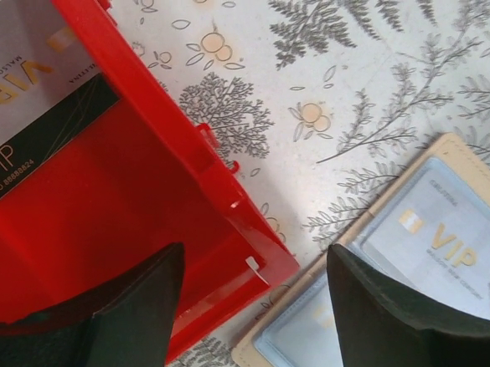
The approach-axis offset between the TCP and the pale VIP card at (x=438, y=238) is 0.02 m.
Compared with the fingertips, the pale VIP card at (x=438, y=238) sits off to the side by 0.09 m right.
